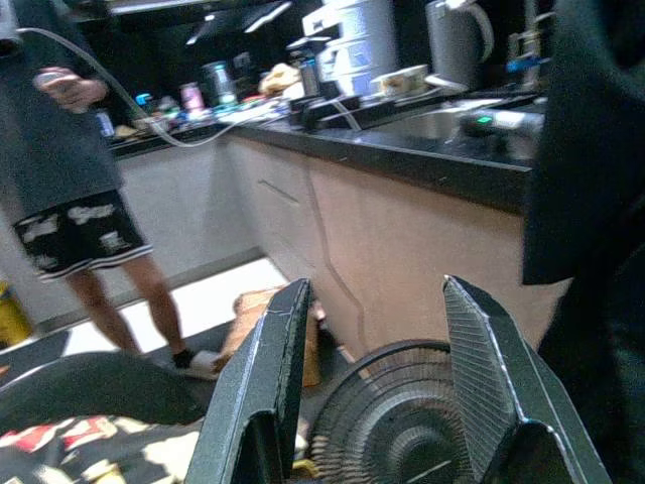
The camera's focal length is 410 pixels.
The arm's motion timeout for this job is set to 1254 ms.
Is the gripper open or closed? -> It is open.
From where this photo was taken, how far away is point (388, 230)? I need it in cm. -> roughly 70.9 centimeters
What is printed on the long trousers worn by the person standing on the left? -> They're wearing shorts, not long trousers.
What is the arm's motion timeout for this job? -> The motion timeout is 1254 ms.
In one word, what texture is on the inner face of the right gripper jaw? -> Ridged
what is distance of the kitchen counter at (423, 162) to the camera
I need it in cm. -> roughly 52.7 centimeters
